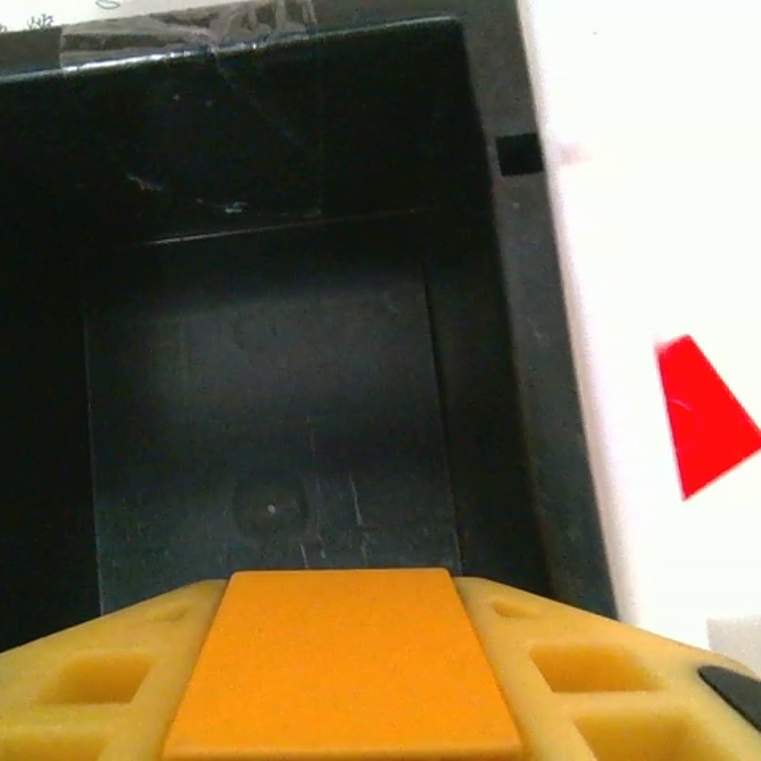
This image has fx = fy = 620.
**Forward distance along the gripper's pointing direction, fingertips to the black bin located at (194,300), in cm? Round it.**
10 centimetres.

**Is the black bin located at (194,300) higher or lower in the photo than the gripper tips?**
Higher.

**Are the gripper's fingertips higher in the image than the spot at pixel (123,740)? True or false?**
True.

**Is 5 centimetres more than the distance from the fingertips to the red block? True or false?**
False.

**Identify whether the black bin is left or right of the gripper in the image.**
Left.

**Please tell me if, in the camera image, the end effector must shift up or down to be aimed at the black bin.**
Up.

